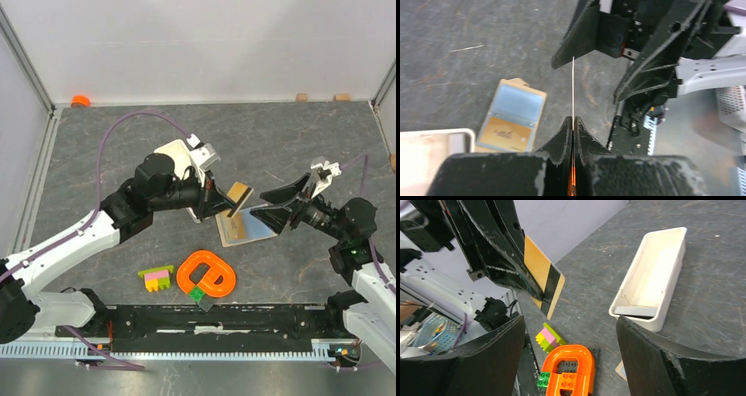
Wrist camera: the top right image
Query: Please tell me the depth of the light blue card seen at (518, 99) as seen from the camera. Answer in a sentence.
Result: From the viewpoint of this photo, the light blue card seen at (518, 99) is 14.8 in away.
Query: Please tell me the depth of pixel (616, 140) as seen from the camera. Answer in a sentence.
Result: From the viewpoint of this photo, pixel (616, 140) is 17.5 in away.
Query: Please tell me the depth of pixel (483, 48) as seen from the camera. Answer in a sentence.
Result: From the viewpoint of this photo, pixel (483, 48) is 16.0 in away.
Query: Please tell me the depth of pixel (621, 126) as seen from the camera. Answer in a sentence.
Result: From the viewpoint of this photo, pixel (621, 126) is 18.3 in away.
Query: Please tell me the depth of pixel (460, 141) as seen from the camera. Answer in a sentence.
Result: From the viewpoint of this photo, pixel (460, 141) is 10.8 in away.
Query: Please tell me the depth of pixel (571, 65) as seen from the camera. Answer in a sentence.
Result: From the viewpoint of this photo, pixel (571, 65) is 19.1 in away.
